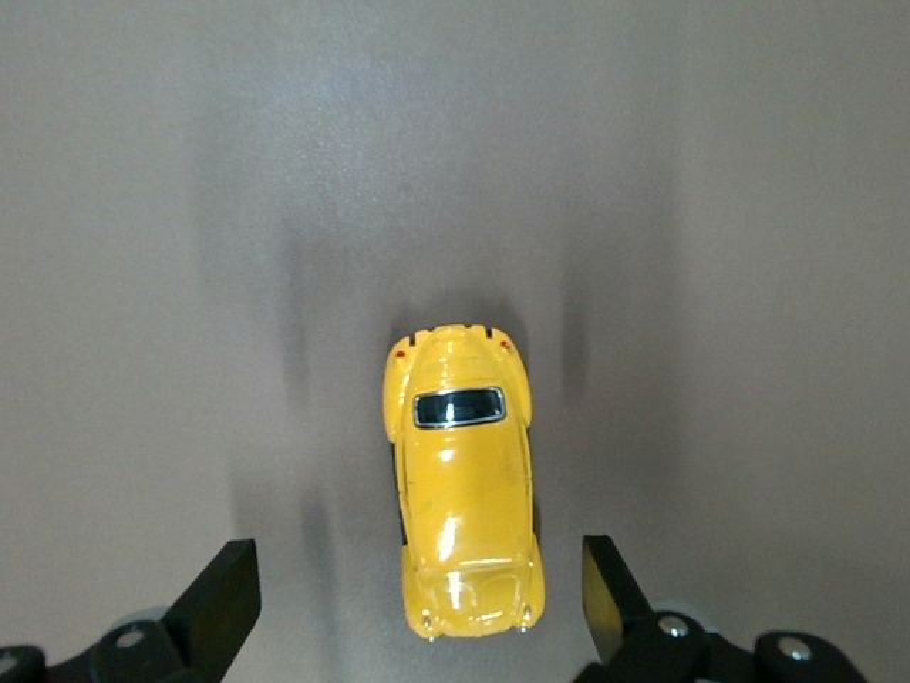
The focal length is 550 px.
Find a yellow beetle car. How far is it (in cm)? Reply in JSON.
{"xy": [457, 392], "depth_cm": 16.6}
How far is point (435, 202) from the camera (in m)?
0.180
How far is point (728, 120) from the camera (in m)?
0.181
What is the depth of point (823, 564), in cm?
20.8
